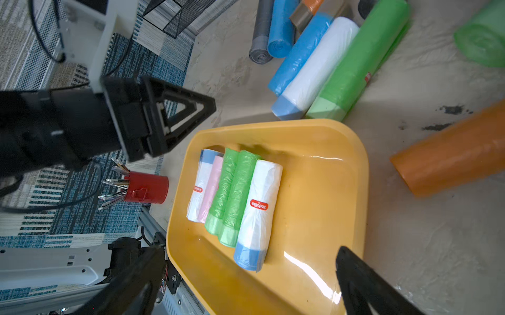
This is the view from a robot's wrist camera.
Question: From the wrist camera view, is the blue roll located at column 309, row 40 on the gripper's left side?
Answer: no

Question: In the wrist camera image, what side-to-side and up-down translation aligns the tool tip with the grey roll located at column 260, row 56, in millimetres?
Answer: 21 mm to the right and 98 mm up.

Question: Depth to the grey roll located at column 260, row 56, please. (in millimetres)
Answer: The depth is 375 mm.

